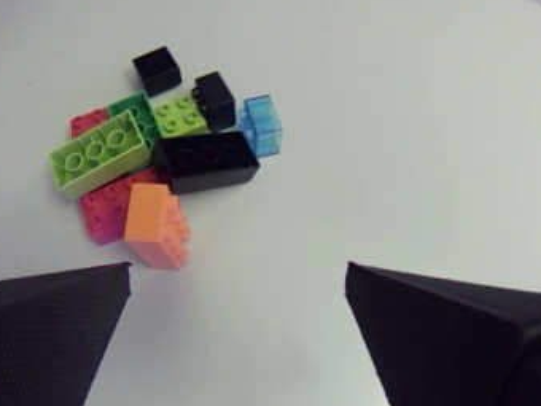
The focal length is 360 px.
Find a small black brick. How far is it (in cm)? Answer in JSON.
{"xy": [158, 67], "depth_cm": 27.5}
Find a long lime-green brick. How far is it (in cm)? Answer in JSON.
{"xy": [101, 155], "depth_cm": 21.9}
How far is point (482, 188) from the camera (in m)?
0.25
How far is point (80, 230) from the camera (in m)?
0.24
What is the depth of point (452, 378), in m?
0.06
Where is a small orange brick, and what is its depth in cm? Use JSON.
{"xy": [158, 223], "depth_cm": 17.6}
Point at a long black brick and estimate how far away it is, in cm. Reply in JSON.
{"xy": [210, 163], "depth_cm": 22.2}
